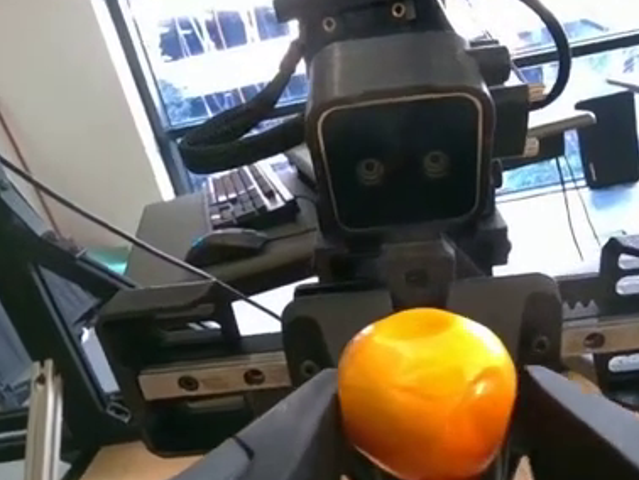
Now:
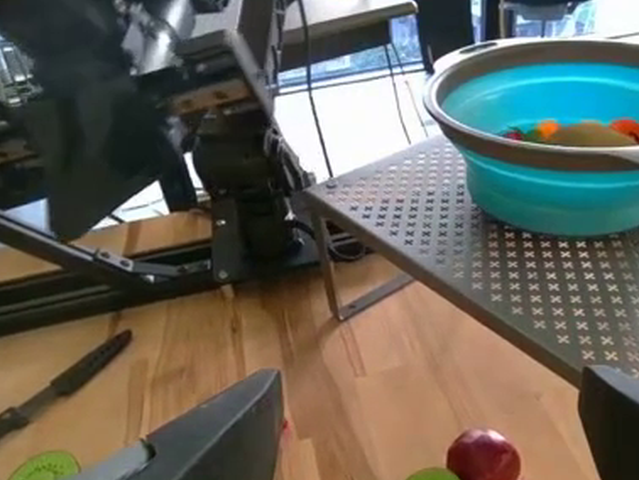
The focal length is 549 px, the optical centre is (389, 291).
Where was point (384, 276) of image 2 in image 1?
hidden
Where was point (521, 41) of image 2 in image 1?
out of view
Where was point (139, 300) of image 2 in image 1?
hidden
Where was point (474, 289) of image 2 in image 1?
out of view
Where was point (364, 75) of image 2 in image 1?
[524, 192]
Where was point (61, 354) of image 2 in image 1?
hidden
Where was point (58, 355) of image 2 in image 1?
hidden
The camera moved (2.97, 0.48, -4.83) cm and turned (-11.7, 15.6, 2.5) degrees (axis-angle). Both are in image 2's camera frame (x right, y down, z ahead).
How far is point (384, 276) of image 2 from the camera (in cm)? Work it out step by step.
In image 1: hidden, so can't triangulate
Estimated depth ≈ 56.7 cm
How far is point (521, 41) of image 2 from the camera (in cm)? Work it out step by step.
In image 1: out of view, so can't triangulate
Estimated depth ≈ 42.6 cm
